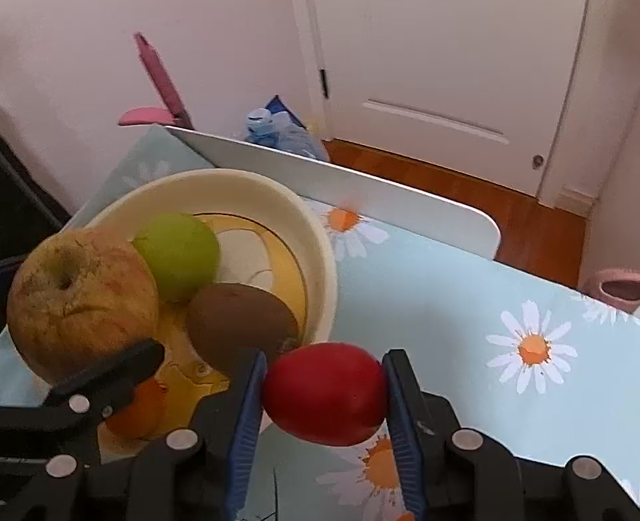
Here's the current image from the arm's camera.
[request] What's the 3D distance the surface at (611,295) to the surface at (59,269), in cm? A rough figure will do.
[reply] about 66 cm
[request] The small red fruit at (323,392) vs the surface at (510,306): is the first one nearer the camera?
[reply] yes
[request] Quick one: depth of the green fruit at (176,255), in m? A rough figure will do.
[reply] about 0.22 m
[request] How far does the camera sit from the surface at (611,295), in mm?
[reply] about 505 mm
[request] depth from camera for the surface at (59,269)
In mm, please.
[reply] about 140 mm
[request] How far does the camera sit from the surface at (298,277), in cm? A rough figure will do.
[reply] about 24 cm
